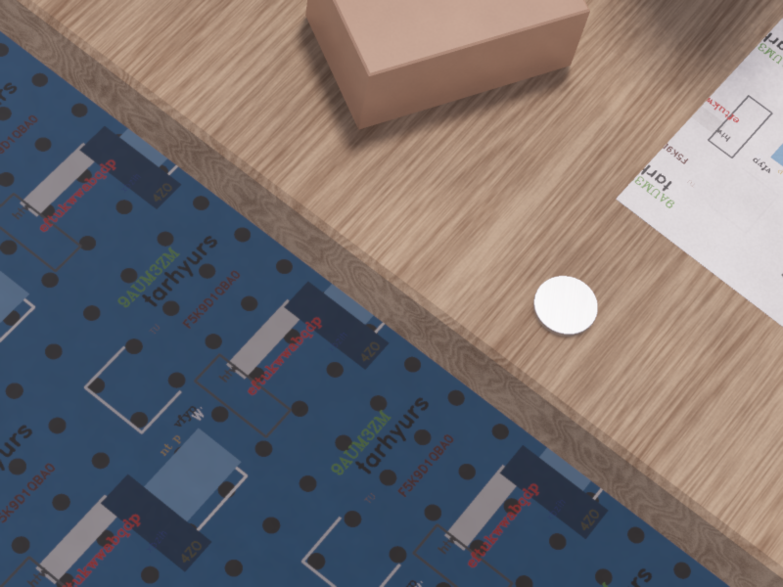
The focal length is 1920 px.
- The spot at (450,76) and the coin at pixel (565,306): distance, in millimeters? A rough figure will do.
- 77 millimeters
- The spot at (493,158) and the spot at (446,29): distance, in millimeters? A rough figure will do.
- 43 millimeters
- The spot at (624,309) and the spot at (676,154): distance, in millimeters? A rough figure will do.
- 57 millimeters
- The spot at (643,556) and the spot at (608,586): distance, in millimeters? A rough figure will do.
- 36 millimeters
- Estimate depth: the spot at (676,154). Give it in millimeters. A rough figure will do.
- 583 millimeters
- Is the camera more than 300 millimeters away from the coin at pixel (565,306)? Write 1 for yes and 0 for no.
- 1
